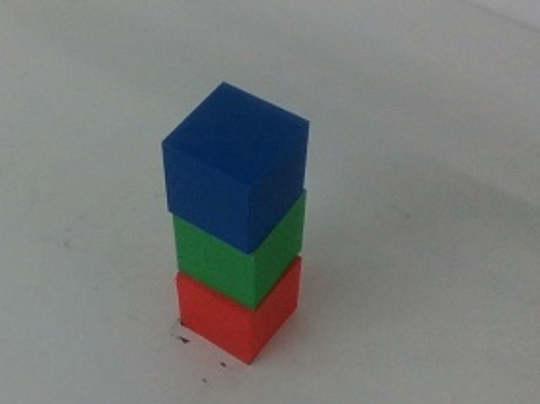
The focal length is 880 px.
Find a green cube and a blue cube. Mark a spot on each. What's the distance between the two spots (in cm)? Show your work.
Green cube: pixel (241, 274), depth ≈ 43.5 cm
Blue cube: pixel (234, 150), depth ≈ 39.3 cm
Difference across the image ≈ 5.7 cm
Depth difference = 43.5 − 39.3 = 4.2 cm
Total distance = √(difference across the image² + depth difference²) = √(5.7² + 4.2²) = 7.1 cm
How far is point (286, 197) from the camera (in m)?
0.416
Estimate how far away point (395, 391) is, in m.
0.483
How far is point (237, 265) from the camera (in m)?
0.431
